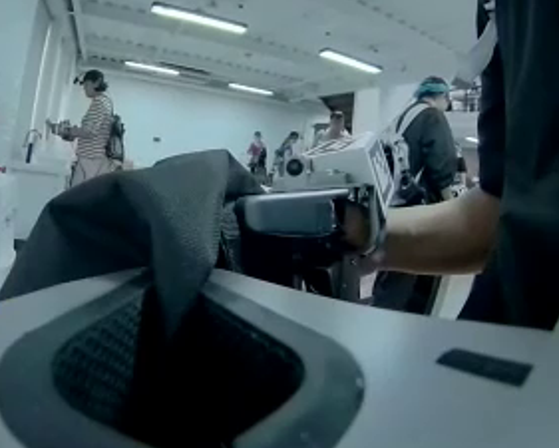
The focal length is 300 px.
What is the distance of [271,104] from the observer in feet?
15.975

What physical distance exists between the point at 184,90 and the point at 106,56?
1298 mm

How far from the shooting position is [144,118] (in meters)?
3.883

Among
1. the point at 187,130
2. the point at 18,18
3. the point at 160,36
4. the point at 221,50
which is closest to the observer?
the point at 18,18

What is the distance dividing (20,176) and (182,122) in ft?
9.765

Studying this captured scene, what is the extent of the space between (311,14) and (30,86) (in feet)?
11.032

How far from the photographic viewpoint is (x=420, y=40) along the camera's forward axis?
348.6 cm

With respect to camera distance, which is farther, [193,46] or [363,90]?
[363,90]

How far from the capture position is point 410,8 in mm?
2793

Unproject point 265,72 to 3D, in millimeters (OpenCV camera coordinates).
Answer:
(-103, -2240, 4258)

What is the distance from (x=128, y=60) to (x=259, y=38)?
1920mm

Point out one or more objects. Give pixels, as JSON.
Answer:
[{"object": "dark backpack fabric", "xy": [162, 229]}]

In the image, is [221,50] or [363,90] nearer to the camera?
[221,50]

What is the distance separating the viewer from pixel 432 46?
3640 mm

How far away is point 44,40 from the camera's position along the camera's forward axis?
2218mm

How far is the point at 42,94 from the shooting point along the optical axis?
8.569 feet

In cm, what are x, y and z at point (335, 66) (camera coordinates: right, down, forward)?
(95.7, -225.4, 428.5)

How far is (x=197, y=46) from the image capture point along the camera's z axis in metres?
3.580
